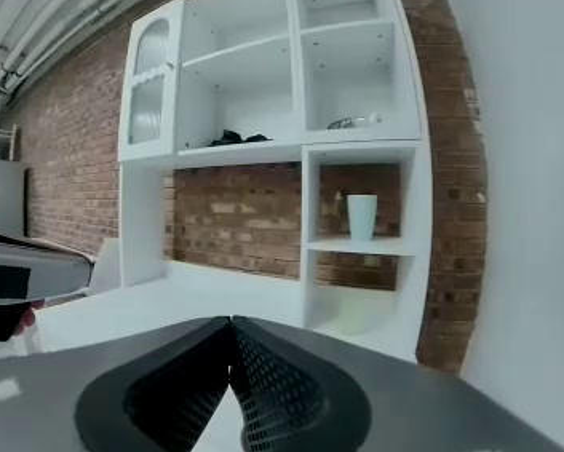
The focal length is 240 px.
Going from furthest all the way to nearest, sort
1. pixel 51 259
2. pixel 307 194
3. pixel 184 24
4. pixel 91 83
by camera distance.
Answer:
pixel 91 83 → pixel 184 24 → pixel 307 194 → pixel 51 259

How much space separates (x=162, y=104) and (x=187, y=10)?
42.0 cm

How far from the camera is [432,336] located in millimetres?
832

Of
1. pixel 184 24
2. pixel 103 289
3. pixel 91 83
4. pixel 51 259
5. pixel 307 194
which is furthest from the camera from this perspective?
pixel 91 83

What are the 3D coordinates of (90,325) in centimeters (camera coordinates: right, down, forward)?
(-53.4, 30.1, 53.6)

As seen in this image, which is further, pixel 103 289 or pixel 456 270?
pixel 103 289

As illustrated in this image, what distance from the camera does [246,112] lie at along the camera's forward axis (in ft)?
2.898

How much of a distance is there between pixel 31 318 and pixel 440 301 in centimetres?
105.9

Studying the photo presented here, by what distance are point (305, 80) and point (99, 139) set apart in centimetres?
144.8

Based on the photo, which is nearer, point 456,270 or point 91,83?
point 456,270

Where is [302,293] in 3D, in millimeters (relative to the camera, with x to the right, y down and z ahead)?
(56, 174, 628)

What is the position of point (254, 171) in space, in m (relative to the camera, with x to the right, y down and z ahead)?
(-0.109, -0.225, 0.975)

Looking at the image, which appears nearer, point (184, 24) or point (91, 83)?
point (184, 24)

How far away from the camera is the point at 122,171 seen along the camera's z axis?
796 millimetres

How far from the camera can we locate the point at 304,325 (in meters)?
0.637

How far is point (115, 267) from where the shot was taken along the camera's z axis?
1.174m

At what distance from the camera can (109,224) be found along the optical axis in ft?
4.185

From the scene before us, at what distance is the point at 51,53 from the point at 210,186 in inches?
96.01

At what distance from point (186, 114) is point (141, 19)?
55.5 cm

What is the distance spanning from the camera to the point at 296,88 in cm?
58.5

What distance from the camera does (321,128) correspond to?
0.812 meters

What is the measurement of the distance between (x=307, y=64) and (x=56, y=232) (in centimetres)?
221.7

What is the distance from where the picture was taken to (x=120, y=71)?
3.860 feet
